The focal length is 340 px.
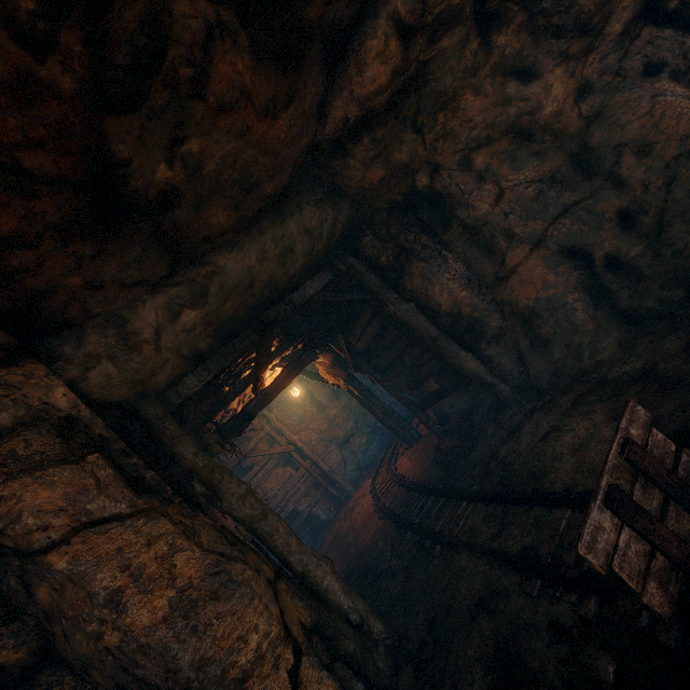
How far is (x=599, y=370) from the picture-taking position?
15.2 feet

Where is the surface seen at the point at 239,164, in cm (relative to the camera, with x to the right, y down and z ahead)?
(-113, -195, 372)

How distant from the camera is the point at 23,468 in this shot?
3.24 metres

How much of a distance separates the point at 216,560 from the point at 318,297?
188 inches

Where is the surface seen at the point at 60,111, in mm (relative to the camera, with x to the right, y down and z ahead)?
(-1864, -1532, 2264)

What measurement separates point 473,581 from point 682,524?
2150mm

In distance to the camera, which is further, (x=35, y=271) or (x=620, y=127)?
(x=620, y=127)

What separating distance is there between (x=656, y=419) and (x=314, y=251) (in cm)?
506

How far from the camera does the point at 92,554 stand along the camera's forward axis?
311 cm

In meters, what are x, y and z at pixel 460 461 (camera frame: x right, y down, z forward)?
(2.19, 2.21, 6.51)

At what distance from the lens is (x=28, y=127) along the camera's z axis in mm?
2180

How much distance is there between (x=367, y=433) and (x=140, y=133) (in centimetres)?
1357

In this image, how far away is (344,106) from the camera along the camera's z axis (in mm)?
4434

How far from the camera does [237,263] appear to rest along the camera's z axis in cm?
501

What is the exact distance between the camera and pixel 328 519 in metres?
12.1

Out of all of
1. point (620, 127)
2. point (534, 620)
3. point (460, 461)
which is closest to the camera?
point (534, 620)

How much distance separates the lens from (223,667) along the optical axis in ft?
9.79

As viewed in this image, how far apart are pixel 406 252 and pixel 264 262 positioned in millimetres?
2664

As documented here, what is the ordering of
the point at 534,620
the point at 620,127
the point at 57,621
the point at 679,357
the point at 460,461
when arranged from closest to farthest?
the point at 534,620, the point at 57,621, the point at 679,357, the point at 620,127, the point at 460,461

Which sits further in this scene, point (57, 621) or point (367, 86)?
point (367, 86)

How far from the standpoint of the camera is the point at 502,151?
5.59 m

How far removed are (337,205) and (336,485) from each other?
10110 mm

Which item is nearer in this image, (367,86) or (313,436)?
(367,86)
